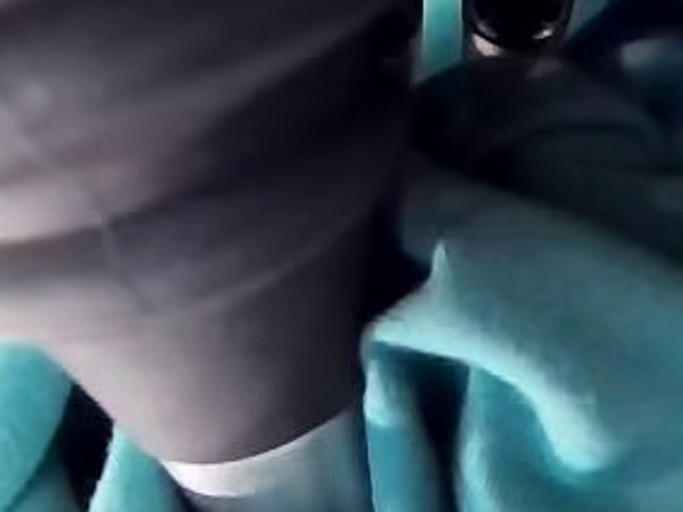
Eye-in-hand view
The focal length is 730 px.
* **camera-to-spot at pixel (99, 280) distance:** 6.5 centimetres.
* **the spot at pixel (530, 364) observed depth:** 6.2 centimetres.
* **viewer distance to the spot at pixel (97, 246):** 6.5 centimetres.
